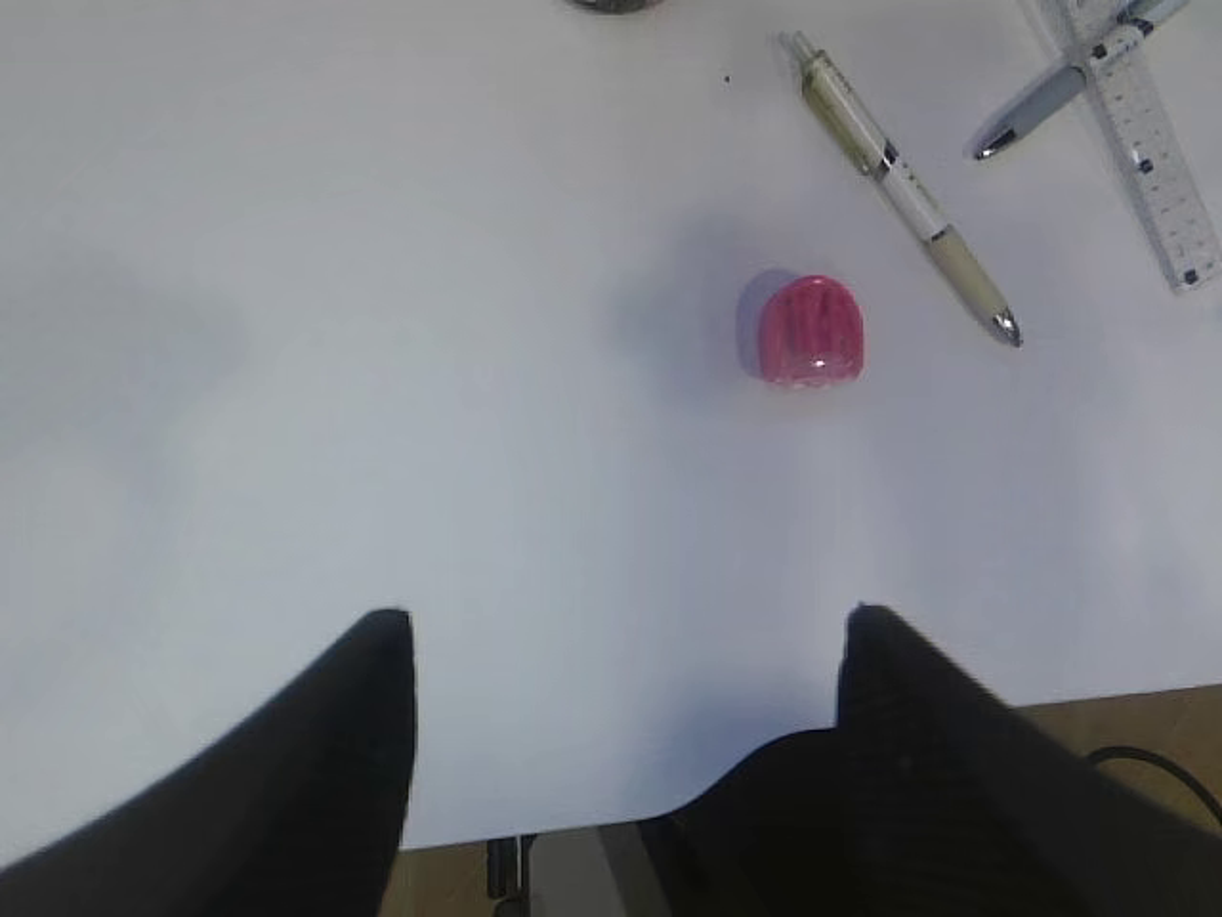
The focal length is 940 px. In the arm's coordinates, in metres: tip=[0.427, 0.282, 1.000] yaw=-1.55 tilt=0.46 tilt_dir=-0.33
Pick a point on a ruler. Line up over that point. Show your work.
Ruler: at (1138, 132)
Going straight down, the gripper lands at: (516, 552)
Error right in the image ≈ 0.252 m
Error up in the image ≈ 0.171 m
Image right, in the arm's axes = (cos(yaw), sin(yaw)) = (cos(-1.55), sin(-1.55)) = (0.021, -1.000)
Image up, in the arm's axes = (-sin(yaw), cos(yaw)) = (1.000, 0.021)
Move = error right × image right + error up × image up = 0.252 × (0.021, -1.000) + 0.171 × (1.000, 0.021) = (0.176, -0.248) m
Target = tip + move = (0.427, 0.282) + (0.176, -0.248) = (0.603, 0.034) m
Length of the move = √(0.176² + (-0.248)²) = 0.304 m
Lined up to begin with (within 0.02 m)? 0.304 ≥ 0.02, so no
